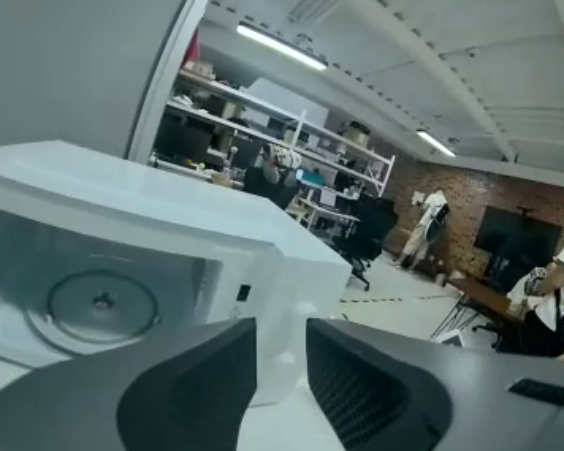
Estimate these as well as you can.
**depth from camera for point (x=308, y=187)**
around 3.55 metres

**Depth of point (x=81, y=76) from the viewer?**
around 0.39 metres

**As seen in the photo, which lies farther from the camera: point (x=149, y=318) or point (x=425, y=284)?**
point (x=425, y=284)

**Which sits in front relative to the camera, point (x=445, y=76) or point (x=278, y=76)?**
point (x=445, y=76)

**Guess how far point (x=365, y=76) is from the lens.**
around 3.12 metres

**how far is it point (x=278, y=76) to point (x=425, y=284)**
around 4.11 metres

